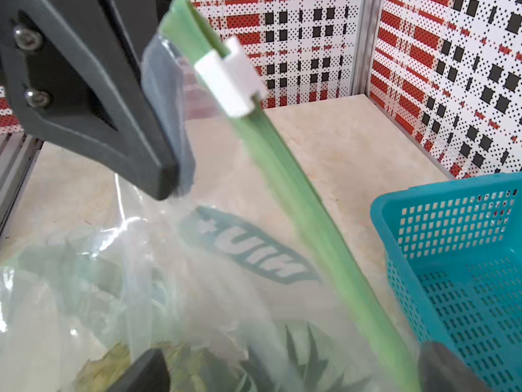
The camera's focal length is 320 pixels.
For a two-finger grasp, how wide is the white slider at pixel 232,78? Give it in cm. Close to 1.3 centimetres.
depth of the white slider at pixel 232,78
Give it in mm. Depth: 81 millimetres.
